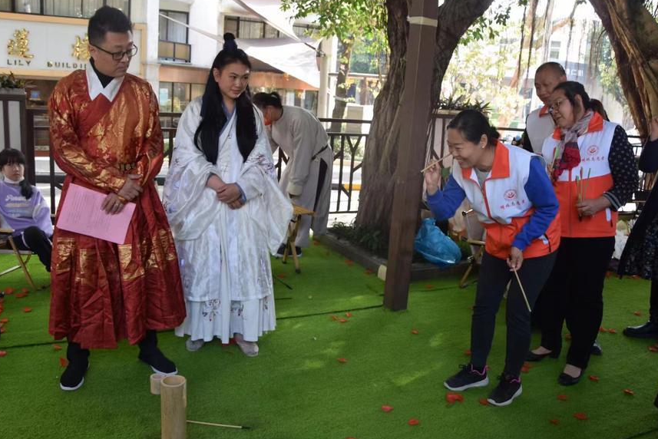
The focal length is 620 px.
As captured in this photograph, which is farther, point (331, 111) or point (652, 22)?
point (331, 111)

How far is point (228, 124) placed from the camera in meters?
3.19

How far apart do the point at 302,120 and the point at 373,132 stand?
949 millimetres

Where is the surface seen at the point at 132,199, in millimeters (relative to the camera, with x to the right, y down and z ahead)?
(-863, -86, 2715)

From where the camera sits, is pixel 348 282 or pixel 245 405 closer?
pixel 245 405

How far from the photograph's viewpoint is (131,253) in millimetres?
2720

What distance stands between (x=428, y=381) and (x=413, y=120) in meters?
1.64

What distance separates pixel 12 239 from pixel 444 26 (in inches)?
148

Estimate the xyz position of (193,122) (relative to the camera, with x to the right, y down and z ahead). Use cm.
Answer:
(-69, -49, 314)

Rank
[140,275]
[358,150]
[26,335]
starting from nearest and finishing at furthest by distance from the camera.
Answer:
[140,275], [26,335], [358,150]

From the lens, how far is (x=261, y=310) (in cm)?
341

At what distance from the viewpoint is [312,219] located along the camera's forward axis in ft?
18.3

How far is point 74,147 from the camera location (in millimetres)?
2600

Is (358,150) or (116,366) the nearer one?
(116,366)

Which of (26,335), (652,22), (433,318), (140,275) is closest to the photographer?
(140,275)

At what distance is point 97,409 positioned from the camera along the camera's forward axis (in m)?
2.72

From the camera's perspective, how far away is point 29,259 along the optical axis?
462cm

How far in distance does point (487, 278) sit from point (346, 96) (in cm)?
1706

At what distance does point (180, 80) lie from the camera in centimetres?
1802

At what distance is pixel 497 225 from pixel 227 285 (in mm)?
1400

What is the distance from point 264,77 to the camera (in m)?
19.5

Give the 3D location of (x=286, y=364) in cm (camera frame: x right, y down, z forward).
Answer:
(-23, 77, 331)

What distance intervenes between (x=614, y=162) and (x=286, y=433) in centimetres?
204
